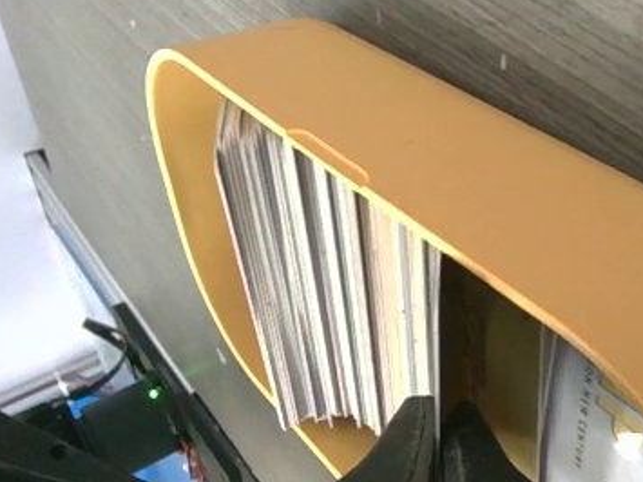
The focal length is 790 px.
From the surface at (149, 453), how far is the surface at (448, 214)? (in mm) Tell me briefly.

About 520 mm, straight-line.

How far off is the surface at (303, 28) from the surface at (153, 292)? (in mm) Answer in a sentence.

I get 393 mm.

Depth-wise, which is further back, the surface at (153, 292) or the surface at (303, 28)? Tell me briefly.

Probably the surface at (153, 292).

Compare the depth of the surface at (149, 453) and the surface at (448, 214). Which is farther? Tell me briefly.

The surface at (149, 453).

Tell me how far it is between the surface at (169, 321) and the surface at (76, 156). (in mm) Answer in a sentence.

It's about 134 mm.

